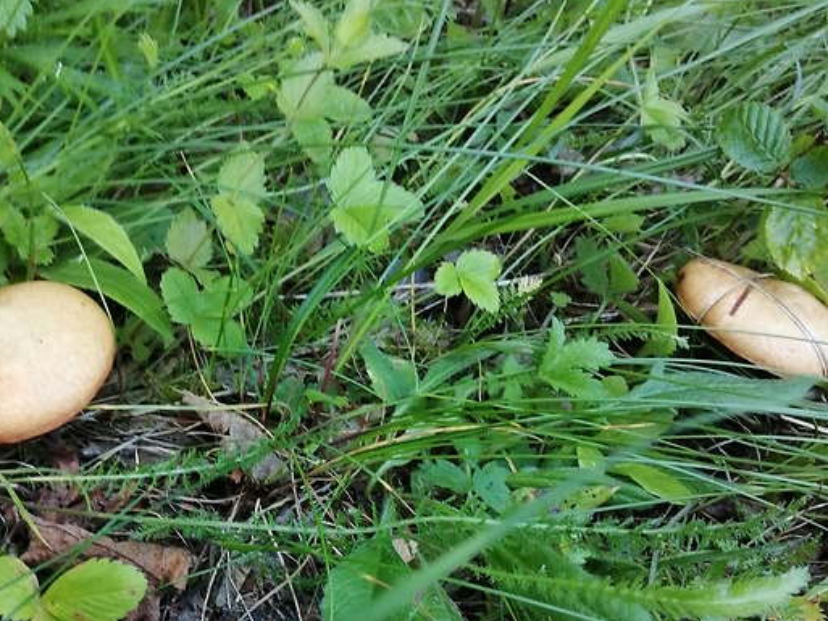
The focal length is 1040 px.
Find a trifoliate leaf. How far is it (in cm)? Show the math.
Pixel: (367, 202)
Endpoints: (338, 155), (386, 247)
Size in pixels = √((386 - 338)² + (247 - 155)²) = 104 px
True size ≈ 3.8 cm
Distance from the camera = focal length × true size / size in pixels = 1040 × 3.8 / 104 = 38.0 cm
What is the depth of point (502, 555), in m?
0.367
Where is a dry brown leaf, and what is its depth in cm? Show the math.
Pixel: (112, 549)
Endpoints: (31, 534), (191, 568)
Size in pixels = √((191 - 31)² + (568 - 534)²) = 164 px
True size ≈ 5.9 cm
Distance from the camera = focal length × true size / size in pixels = 1040 × 5.9 / 164 = 37.4 cm
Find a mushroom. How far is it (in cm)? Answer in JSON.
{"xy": [8, 365], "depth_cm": 34.6}
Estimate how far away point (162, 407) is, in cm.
39.1
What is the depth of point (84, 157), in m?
0.388
